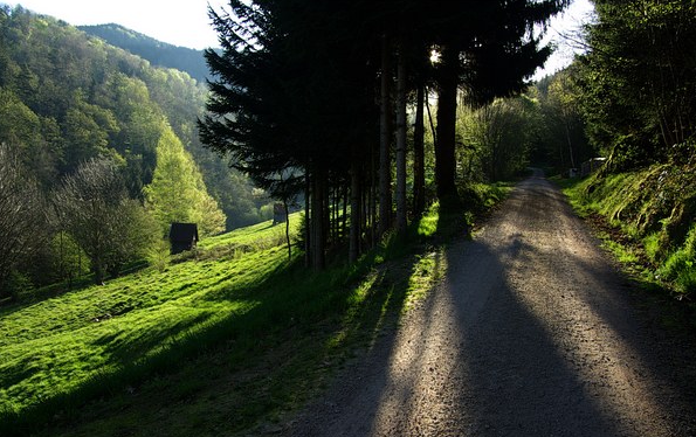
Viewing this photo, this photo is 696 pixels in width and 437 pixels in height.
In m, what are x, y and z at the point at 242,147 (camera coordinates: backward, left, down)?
(-18.24, 4.56, -3.06)

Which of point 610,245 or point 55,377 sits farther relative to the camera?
point 55,377

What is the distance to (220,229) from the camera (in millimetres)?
66072

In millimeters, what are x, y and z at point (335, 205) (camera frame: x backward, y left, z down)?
(-24794, 756, -788)

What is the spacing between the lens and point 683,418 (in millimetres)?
3729

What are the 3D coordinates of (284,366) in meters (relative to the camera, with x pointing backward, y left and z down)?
(-5.69, 0.86, 2.01)

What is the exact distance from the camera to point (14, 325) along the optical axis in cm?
2695

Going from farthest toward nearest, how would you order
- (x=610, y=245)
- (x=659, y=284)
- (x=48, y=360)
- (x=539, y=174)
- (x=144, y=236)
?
(x=539, y=174), (x=144, y=236), (x=48, y=360), (x=610, y=245), (x=659, y=284)

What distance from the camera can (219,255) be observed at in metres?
42.9

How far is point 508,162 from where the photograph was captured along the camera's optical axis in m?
44.9

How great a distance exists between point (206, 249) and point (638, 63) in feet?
144

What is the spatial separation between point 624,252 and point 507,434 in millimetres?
7736

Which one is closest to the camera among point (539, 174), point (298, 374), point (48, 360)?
point (298, 374)

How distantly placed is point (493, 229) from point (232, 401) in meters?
9.70

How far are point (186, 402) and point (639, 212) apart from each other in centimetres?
1199

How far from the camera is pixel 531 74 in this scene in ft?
53.2

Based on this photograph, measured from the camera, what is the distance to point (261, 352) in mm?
6493

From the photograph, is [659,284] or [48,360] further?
[48,360]

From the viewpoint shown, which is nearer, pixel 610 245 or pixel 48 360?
pixel 610 245

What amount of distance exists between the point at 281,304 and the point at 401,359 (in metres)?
4.00

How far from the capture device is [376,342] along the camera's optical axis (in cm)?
597

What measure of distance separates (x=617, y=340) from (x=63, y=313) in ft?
107

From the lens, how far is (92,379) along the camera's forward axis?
690 cm
